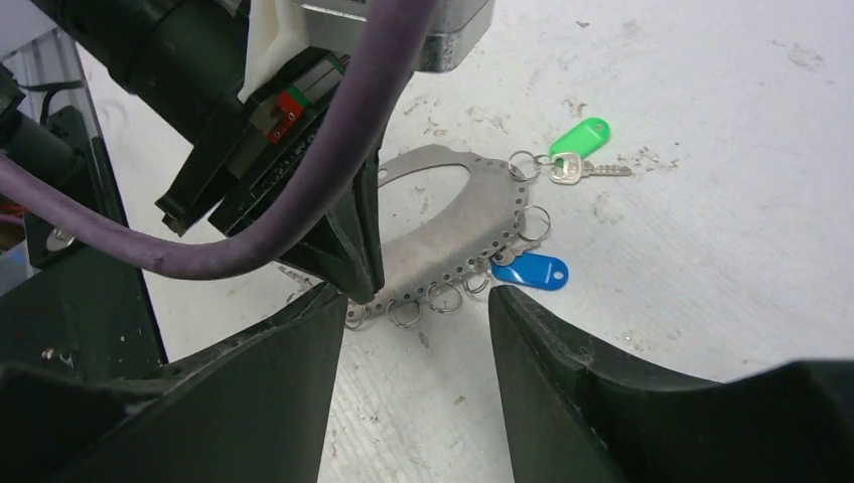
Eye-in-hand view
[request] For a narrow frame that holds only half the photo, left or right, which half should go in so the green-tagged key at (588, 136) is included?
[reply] Right.
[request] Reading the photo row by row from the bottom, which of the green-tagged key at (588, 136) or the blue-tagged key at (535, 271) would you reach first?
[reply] The blue-tagged key.
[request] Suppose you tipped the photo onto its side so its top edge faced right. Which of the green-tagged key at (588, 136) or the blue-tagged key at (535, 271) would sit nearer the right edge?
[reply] The green-tagged key.
